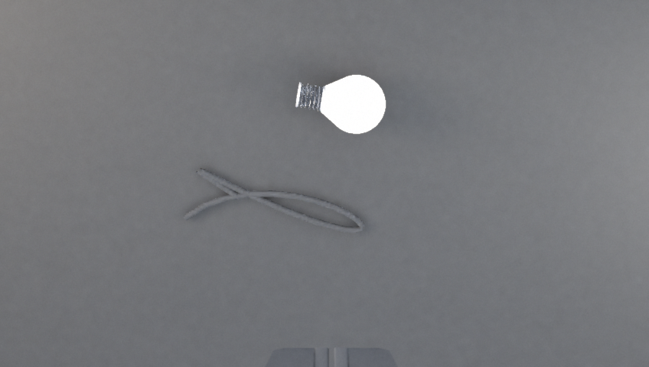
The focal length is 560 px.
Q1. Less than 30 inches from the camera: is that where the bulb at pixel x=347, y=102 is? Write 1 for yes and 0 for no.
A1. 1

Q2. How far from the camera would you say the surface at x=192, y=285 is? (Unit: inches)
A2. 17.1 inches.

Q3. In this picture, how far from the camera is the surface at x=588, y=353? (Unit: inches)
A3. 18.4 inches.

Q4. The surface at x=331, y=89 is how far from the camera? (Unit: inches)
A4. 14.1 inches.

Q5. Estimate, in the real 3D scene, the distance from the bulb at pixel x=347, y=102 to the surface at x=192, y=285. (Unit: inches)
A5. 7.6 inches.

